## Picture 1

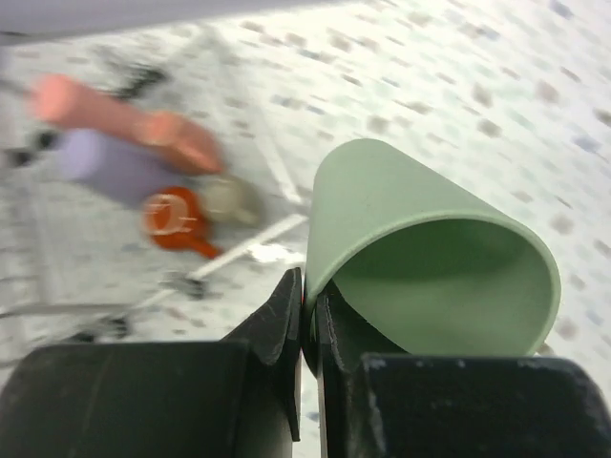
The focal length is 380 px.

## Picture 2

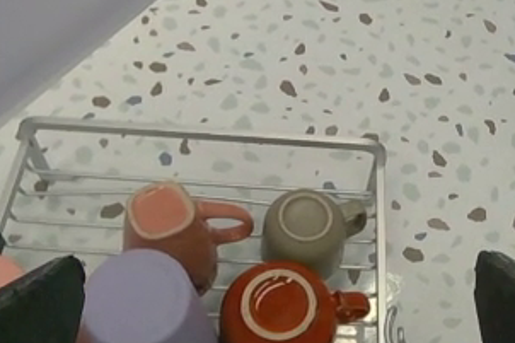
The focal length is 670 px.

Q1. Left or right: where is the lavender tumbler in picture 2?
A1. left

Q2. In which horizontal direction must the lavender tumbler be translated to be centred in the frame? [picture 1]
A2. right

